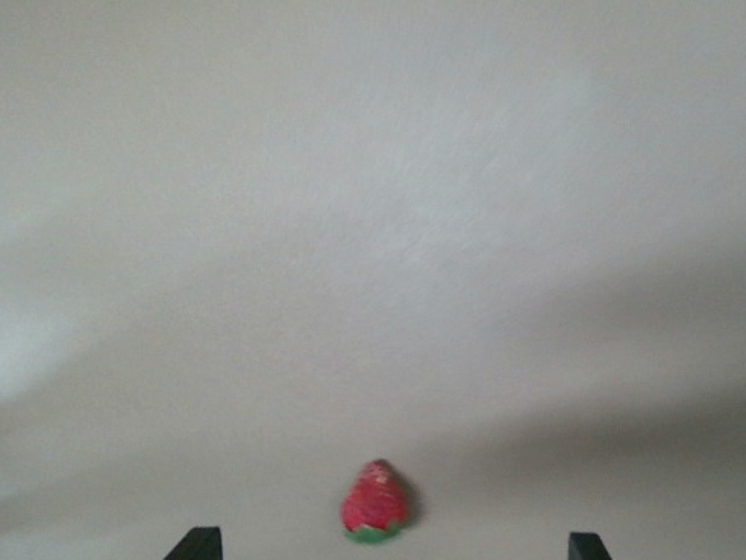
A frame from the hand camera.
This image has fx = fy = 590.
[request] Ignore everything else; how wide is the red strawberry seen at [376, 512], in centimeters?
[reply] 3.4 centimeters.
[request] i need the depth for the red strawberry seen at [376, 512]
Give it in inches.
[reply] 11.2 inches.
